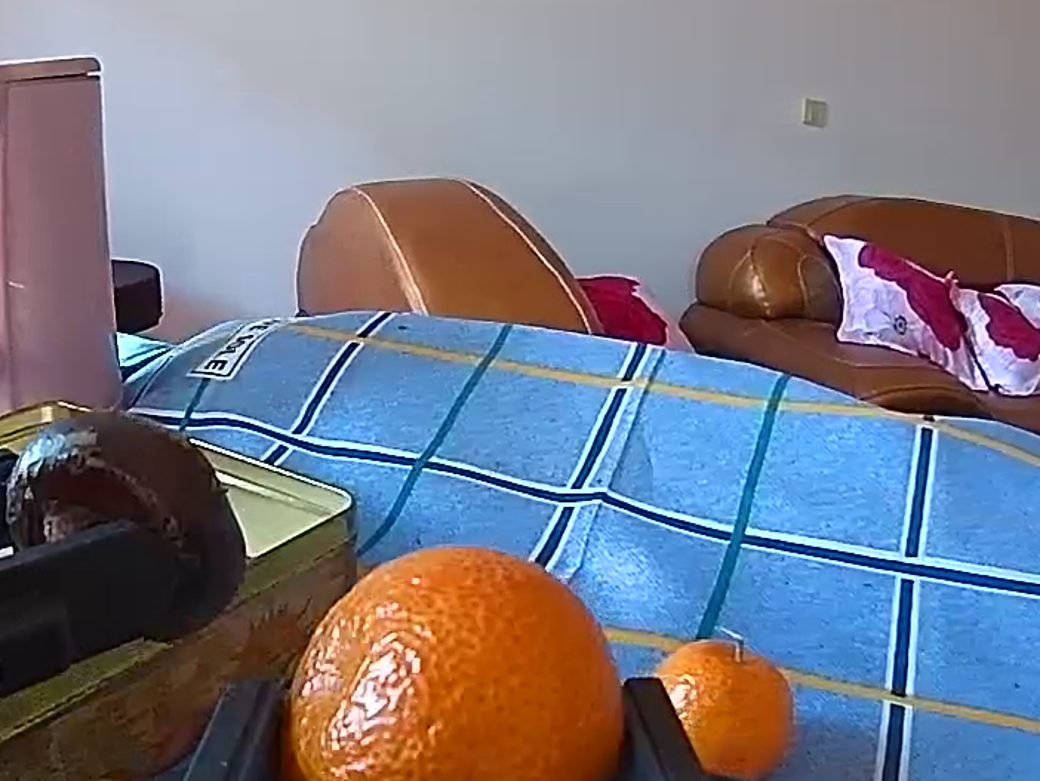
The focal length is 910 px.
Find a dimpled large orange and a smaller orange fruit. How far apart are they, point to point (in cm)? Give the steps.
Dimpled large orange: at (457, 713), depth ≈ 9.6 cm
Smaller orange fruit: at (728, 700), depth ≈ 24.3 cm
Gap in the image plane ≈ 8.9 cm
Depth gap = 24.3 - 9.6 = 14.7 cm
Total distance = √(gap in the image plane² + depth gap²) = √(8.9² + 14.7²) = 17.2 cm
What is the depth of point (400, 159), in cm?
248.1
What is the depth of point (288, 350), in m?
0.517
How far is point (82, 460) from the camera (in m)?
0.135
